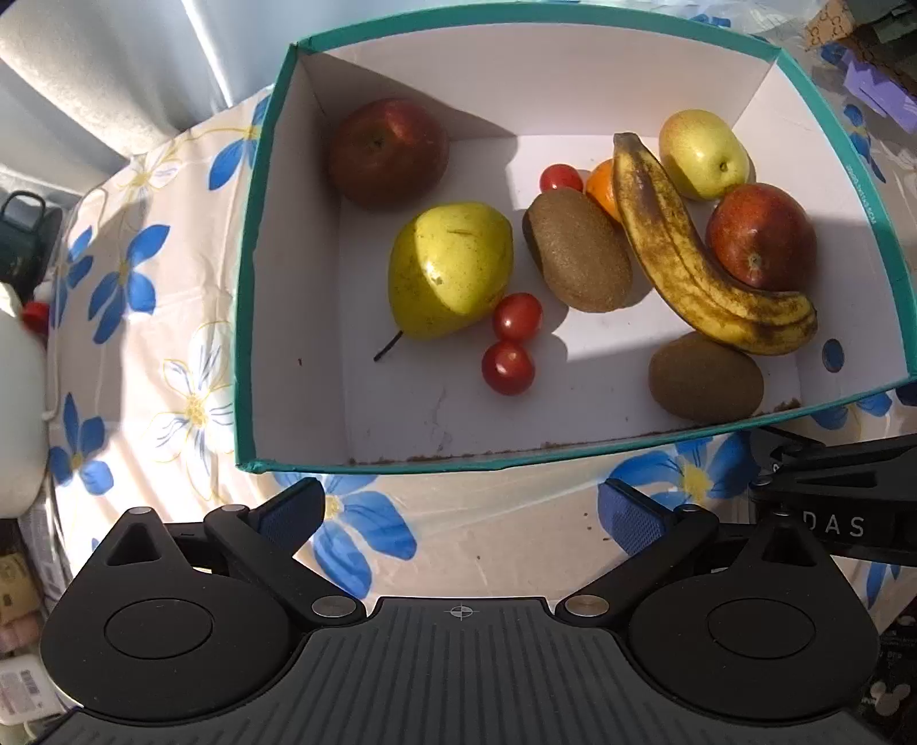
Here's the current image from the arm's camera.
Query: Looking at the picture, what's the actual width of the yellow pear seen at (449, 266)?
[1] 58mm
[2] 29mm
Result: 1
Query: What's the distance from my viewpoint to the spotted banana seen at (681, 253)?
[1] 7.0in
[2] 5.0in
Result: 1
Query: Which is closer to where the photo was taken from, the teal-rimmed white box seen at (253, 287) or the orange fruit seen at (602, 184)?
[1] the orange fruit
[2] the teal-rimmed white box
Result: 2
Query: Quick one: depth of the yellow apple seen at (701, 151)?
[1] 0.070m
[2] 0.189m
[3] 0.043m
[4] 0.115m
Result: 2
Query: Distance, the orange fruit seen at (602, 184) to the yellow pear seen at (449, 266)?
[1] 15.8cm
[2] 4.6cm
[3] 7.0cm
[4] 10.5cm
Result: 4
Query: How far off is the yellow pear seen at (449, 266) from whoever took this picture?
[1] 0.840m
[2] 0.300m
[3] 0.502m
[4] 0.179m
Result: 4
